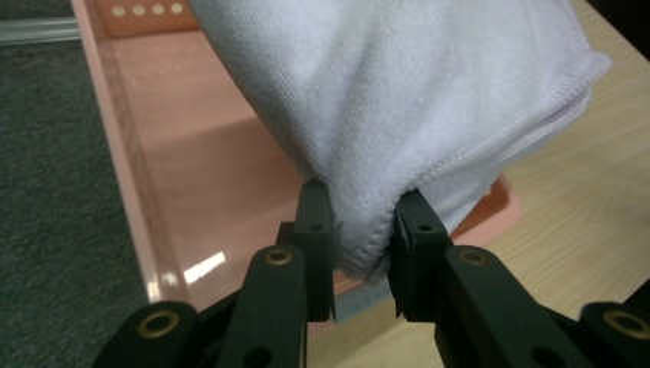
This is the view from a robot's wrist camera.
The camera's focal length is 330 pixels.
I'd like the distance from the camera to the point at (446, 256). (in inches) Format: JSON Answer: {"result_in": 2.8}
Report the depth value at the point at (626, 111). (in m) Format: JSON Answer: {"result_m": 0.470}
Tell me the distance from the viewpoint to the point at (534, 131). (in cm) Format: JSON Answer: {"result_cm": 12.2}
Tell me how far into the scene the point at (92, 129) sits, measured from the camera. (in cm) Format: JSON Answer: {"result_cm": 99.6}
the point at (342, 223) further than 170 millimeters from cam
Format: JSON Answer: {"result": false}
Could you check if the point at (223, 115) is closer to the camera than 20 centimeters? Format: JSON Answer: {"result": false}
